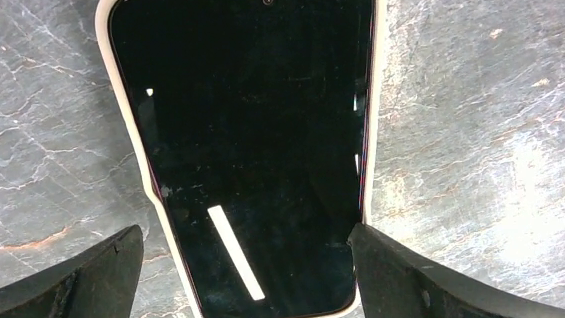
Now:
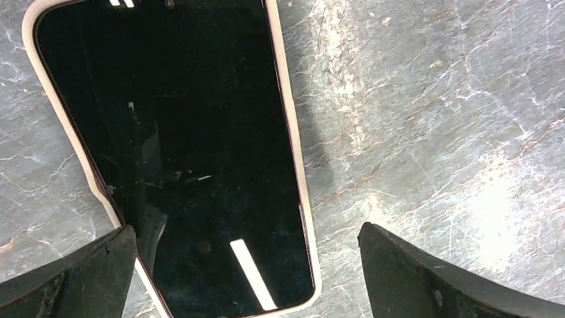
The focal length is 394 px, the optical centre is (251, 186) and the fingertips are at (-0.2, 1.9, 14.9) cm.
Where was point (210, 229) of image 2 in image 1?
[262, 237]
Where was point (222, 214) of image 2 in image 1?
[277, 224]
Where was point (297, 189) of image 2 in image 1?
[362, 202]
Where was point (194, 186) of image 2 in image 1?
[255, 194]
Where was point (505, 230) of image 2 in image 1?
out of view
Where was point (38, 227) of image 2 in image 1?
[92, 219]
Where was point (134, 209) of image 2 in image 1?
[187, 212]
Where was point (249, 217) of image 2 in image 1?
[305, 228]
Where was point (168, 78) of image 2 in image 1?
[248, 81]
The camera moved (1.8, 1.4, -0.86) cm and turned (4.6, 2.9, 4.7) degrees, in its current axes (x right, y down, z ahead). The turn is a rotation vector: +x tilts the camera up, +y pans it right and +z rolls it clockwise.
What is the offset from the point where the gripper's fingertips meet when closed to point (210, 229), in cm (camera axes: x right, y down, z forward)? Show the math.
Same point in image 1: (262, 237)
Lens distortion: small
Corrected for the turn = (262, 237) rotated by (-4.6, -2.9, -4.7) degrees = (248, 269)
Disparity in y = 269 - 229 = 40 px
Pixels from centre = 269 - 186 = 83 px
Depth = (focal length · move down - pixels from centre · move ahead) / disparity = (394 · 1.4 - 83 · (-0.86)) / 40 = (551.6 - (-71.38)) / 40 = 622.98 / 40 = 15.6 cm
Right of the camera = (x - centre x) · depth / focal length = (210 - 251) · 15.6 / 394 = -1.6 cm
Down from the camera = (y - centre y) · depth / focal length = (229 - 186) · 15.6 / 394 = 1.7 cm
From the fingertips = (right, down, depth) - fingertips = (-1.6, 1.7, 15.6) - (-0.2, 1.9, 14.9) = (-1.4, -0.2, 0.7) cm
Between the fingers? maybe
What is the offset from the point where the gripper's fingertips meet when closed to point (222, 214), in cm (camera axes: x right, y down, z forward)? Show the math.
Same point in image 1: (277, 224)
Lens distortion: small
Corrected for the turn = (277, 224) rotated by (-4.6, -2.9, -4.7) degrees = (262, 255)
Disparity in y = 255 - 214 = 41 px
Pixels from centre = 255 - 186 = 69 px
Depth = (focal length · move down - pixels from centre · move ahead) / disparity = (394 · 1.4 - 69 · (-0.86)) / 41 = (551.6 - (-59.34)) / 41 = 610.94 / 41 = 14.9 cm
Right of the camera = (x - centre x) · depth / focal length = (222 - 251) · 14.9 / 394 = -1.1 cm
Down from the camera = (y - centre y) · depth / focal length = (214 - 186) · 14.9 / 394 = 1.1 cm
From the fingertips = (right, down, depth) - fingertips = (-1.1, 1.1, 14.9) - (-0.2, 1.9, 14.9) = (-0.9, -0.8, 0.0) cm
Between the fingers? maybe
